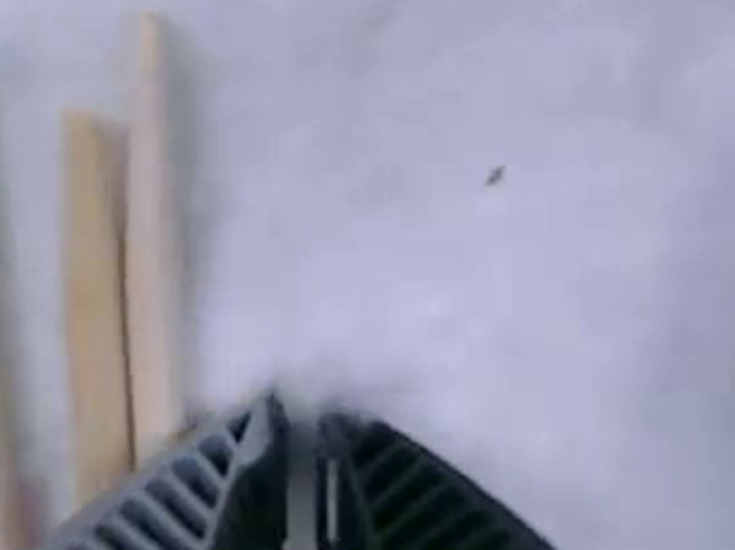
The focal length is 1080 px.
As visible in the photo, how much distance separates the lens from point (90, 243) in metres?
0.11

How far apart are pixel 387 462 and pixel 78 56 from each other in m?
0.05

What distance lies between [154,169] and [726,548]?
8.2 centimetres

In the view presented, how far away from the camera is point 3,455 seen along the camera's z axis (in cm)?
12.2

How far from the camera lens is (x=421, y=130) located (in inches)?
4.33

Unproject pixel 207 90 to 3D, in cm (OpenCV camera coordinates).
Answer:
(-1.6, -1.9, 10.8)

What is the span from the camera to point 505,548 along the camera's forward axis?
10.4cm

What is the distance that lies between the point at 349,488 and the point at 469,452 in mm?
21

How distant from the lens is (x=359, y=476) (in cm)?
11.3

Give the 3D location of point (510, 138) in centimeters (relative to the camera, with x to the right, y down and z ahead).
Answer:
(1.5, -1.4, 11.0)

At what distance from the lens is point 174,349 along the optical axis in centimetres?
11.9

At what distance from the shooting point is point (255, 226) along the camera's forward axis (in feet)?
0.38

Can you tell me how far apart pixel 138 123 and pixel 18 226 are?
1.8 centimetres

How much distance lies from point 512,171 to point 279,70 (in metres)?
0.03

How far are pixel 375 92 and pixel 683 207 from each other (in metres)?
0.04

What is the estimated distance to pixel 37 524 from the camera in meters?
0.13

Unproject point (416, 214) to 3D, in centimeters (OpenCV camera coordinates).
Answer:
(0.5, -0.6, 11.4)

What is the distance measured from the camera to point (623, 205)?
114 millimetres
